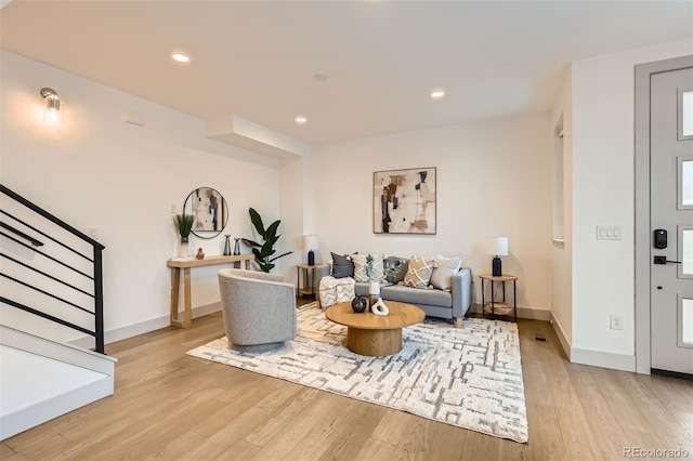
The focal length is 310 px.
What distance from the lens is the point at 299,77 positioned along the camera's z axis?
10.6ft

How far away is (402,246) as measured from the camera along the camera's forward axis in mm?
5164

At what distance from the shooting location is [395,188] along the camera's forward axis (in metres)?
5.19

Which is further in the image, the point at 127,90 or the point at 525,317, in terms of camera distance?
the point at 525,317

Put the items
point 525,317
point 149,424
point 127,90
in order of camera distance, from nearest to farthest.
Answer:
point 149,424
point 127,90
point 525,317

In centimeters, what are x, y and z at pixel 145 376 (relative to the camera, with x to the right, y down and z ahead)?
(-171, 124, 267)

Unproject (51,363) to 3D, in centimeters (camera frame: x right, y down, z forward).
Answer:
(-197, 89, 210)

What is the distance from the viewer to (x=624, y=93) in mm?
2756

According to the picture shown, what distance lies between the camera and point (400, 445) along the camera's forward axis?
1.82m

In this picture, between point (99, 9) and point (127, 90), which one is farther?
point (127, 90)

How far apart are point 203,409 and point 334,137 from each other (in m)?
4.45

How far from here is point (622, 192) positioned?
2.75 meters

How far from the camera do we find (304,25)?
94.1 inches

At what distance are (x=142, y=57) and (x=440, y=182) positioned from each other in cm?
399

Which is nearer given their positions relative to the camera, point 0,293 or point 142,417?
point 142,417

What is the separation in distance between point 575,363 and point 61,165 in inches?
208

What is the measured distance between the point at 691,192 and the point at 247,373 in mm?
3966

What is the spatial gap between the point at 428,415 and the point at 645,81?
3.26 meters

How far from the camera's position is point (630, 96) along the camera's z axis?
2.73 m

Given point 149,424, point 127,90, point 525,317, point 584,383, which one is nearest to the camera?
point 149,424

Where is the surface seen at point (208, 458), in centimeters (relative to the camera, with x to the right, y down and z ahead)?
(-76, 125, 173)

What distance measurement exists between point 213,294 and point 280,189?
2.31 m

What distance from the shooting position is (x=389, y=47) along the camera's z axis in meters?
2.68
